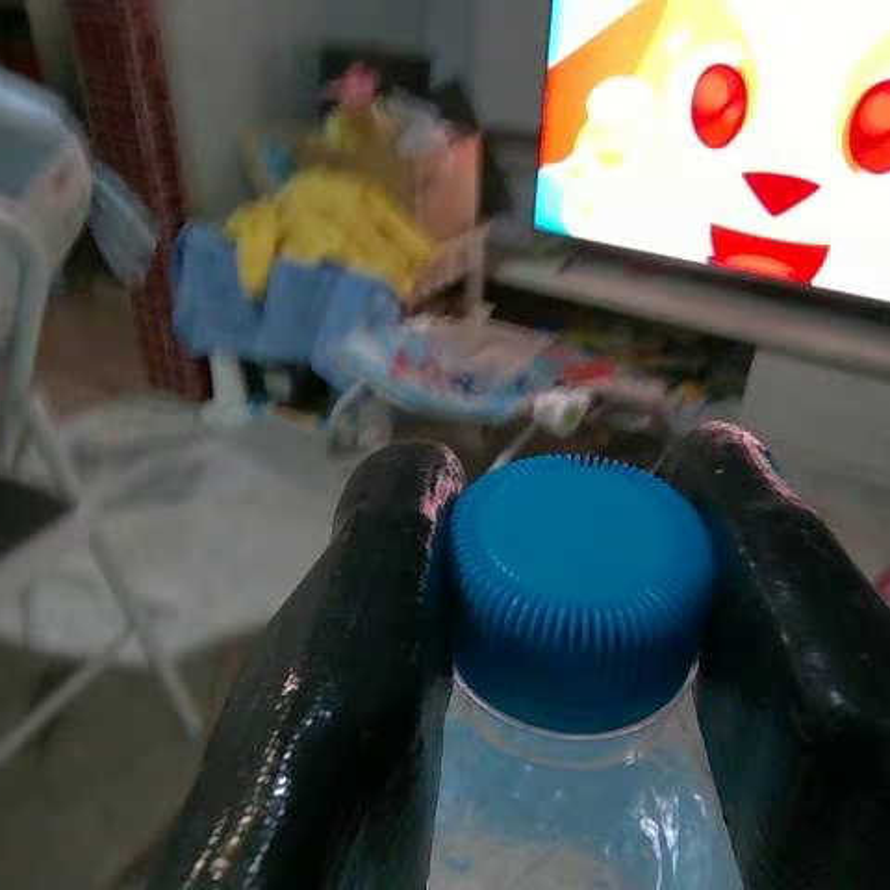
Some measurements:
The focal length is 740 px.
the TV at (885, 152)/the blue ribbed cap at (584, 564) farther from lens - The TV.
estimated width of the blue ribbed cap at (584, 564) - 25 mm.
